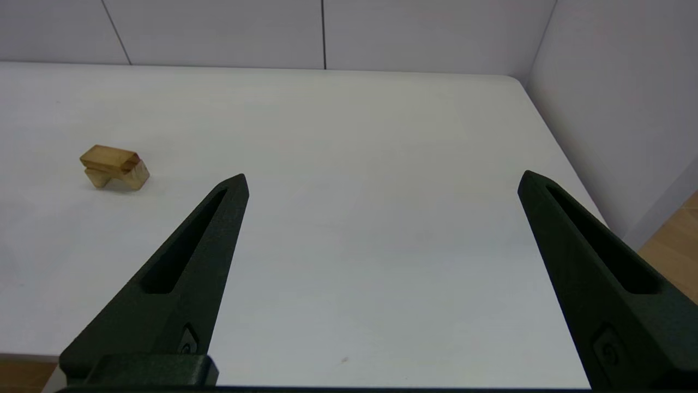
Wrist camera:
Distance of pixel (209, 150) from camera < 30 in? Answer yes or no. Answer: yes
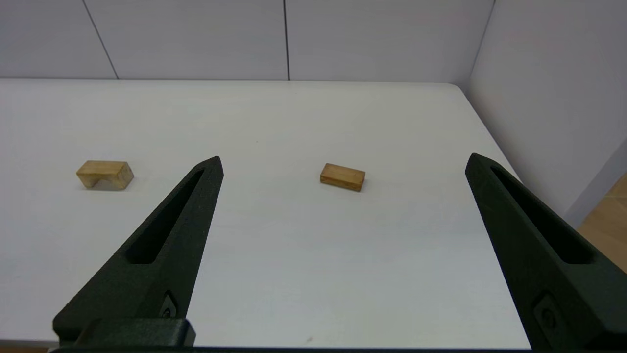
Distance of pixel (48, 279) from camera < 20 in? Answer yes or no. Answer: yes
